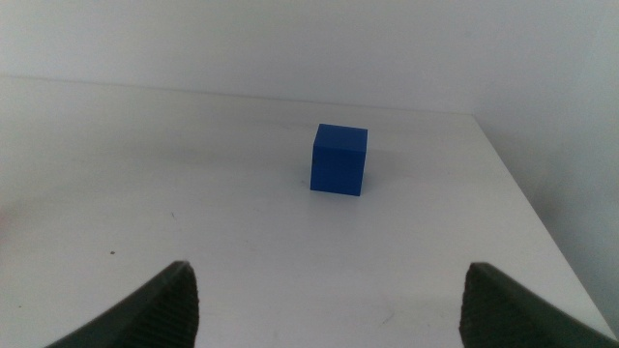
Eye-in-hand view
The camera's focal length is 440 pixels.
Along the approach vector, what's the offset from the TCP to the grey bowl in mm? Not found
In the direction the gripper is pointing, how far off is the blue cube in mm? Approximately 300 millimeters
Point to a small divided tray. No small divided tray in this image
